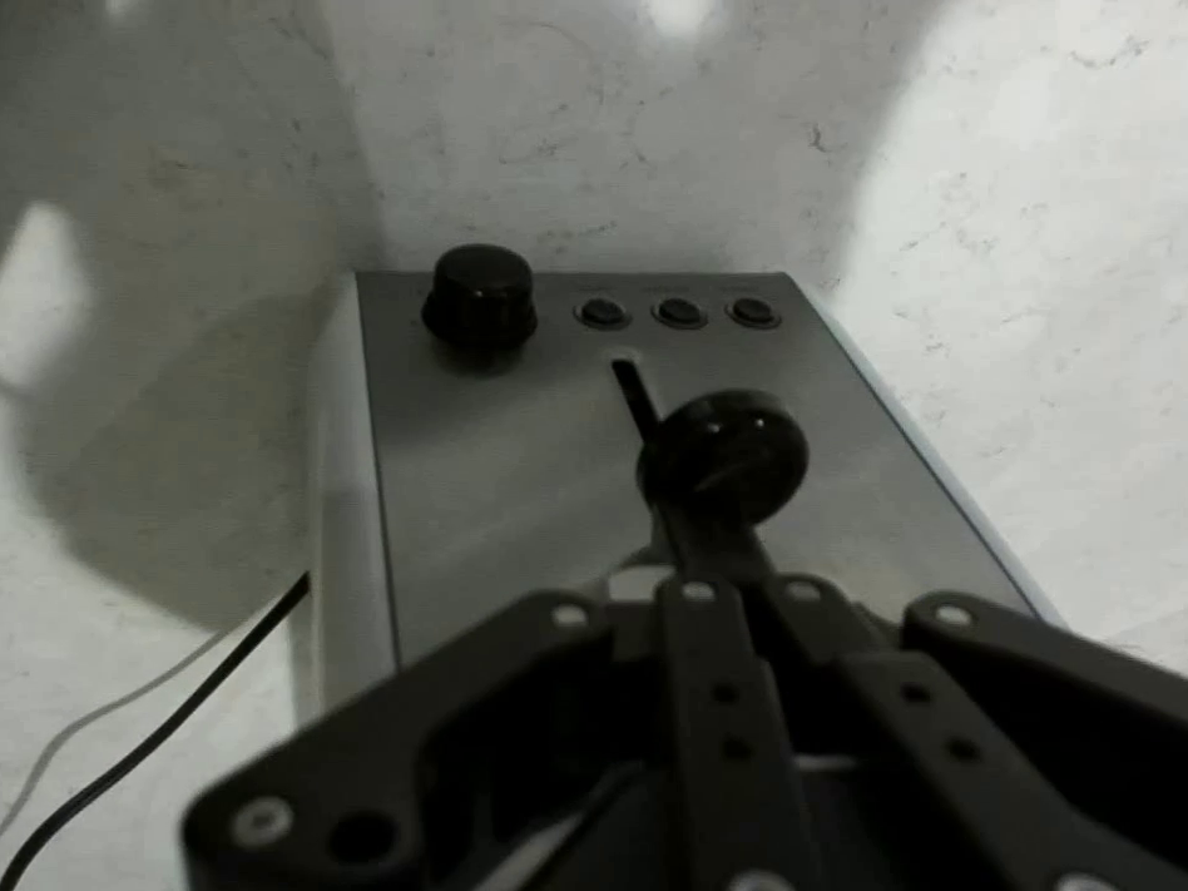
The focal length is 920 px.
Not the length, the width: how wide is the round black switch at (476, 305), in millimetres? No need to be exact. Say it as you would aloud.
Twenty-six millimetres

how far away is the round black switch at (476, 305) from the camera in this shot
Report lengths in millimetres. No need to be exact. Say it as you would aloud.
Two hundred twenty-seven millimetres

